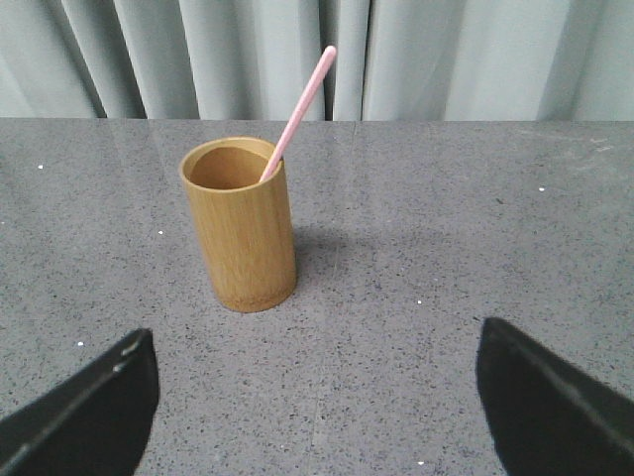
- What's the depth to the point at (x=155, y=188)? Answer in a sentence.
- The point at (x=155, y=188) is at a depth of 587 mm.
- Say the depth of the point at (x=208, y=18). Answer in a sentence.
- Relative to the camera, the point at (x=208, y=18) sits at a depth of 640 mm.
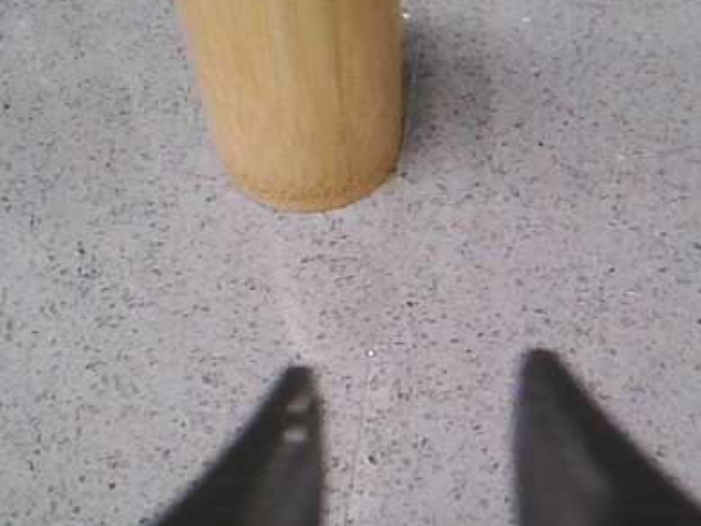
- What's the depth to the point at (x=173, y=460)? Answer in a sentence.
- The point at (x=173, y=460) is at a depth of 309 mm.
- Say the depth of the point at (x=256, y=380). Answer in a sentence.
- Relative to the camera, the point at (x=256, y=380) sits at a depth of 323 mm.
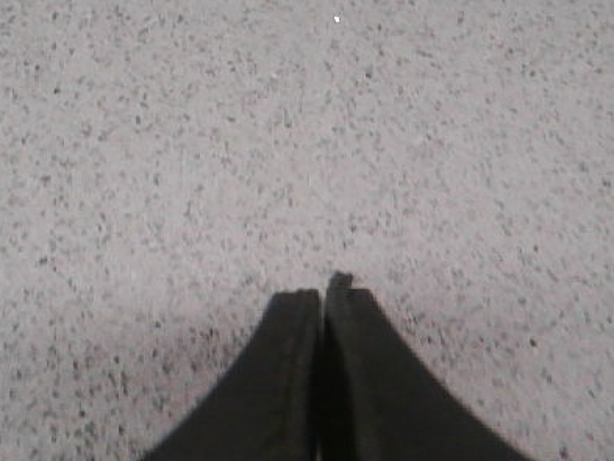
- What's the depth to the point at (x=405, y=385)? Answer in a sentence.
- The point at (x=405, y=385) is at a depth of 90 mm.
- Say the depth of the point at (x=149, y=382). Answer in a sentence.
- Relative to the camera, the point at (x=149, y=382) sits at a depth of 242 mm.
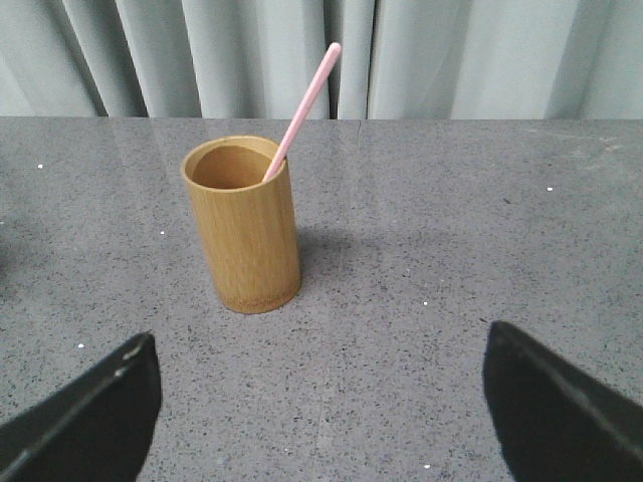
- What's the depth to the point at (x=287, y=285)? Answer in a sentence.
- The point at (x=287, y=285) is at a depth of 421 mm.
- Say the depth of the point at (x=389, y=196). Answer in a sentence.
- Relative to the camera, the point at (x=389, y=196) sits at a depth of 548 mm.
